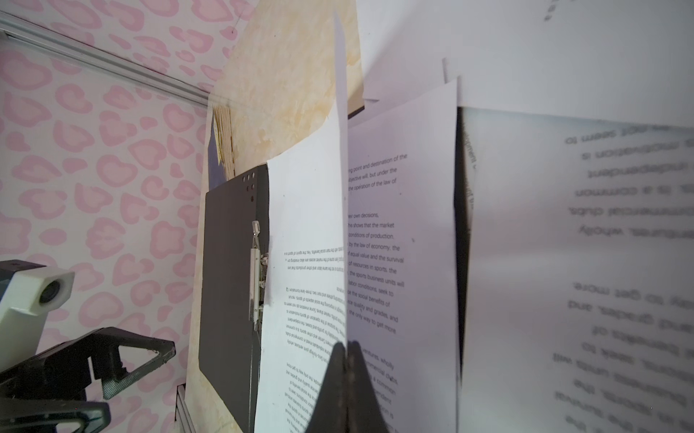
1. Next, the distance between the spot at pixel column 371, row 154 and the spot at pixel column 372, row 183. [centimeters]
1.8 cm
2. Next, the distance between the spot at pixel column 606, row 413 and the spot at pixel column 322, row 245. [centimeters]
16.2 cm
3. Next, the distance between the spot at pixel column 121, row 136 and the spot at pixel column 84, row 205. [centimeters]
17.0 cm
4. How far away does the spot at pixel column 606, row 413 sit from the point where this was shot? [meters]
0.080 m
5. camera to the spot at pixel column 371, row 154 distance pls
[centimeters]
16.5 cm
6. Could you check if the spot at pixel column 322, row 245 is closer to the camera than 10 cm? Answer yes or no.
No
